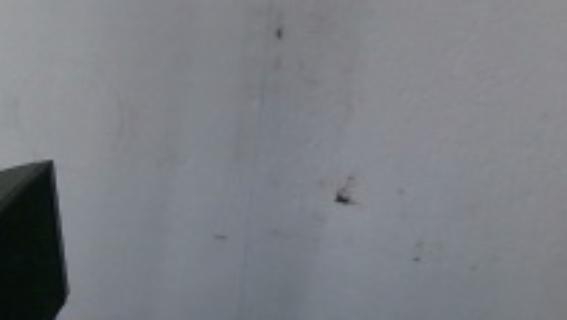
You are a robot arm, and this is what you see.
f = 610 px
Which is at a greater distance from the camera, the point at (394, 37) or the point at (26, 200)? the point at (394, 37)
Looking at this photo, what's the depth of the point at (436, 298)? about 0.270 m
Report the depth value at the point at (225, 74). about 0.259 m
